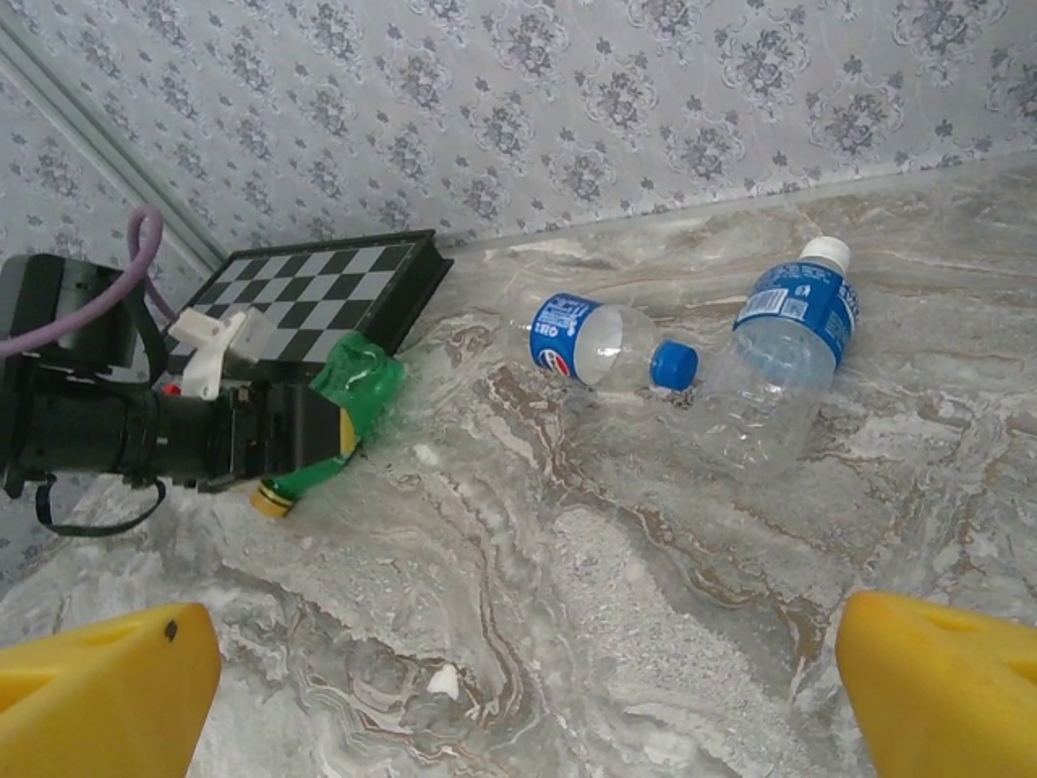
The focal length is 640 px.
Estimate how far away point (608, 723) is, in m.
0.315
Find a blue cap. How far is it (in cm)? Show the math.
Location: (674, 363)
Endpoints: (667, 388), (681, 343)
Size in pixels = √((681 − 667)² + (388 − 343)²) = 47 px
Actual size ≈ 3.0 cm
Depth = focal length × actual size ÷ size in pixels = 640 × 3.0 ÷ 47 = 40.9 cm
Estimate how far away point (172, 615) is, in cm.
8.5
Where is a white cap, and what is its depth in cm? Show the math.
Location: (827, 247)
Endpoints: (807, 244), (850, 260)
Size in pixels = √((850 − 807)² + (260 − 244)²) = 46 px
Actual size ≈ 2.7 cm
Depth = focal length × actual size ÷ size in pixels = 640 × 2.7 ÷ 46 = 37.6 cm
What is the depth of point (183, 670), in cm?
8.6
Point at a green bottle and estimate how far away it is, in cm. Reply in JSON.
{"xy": [362, 380], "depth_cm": 50.9}
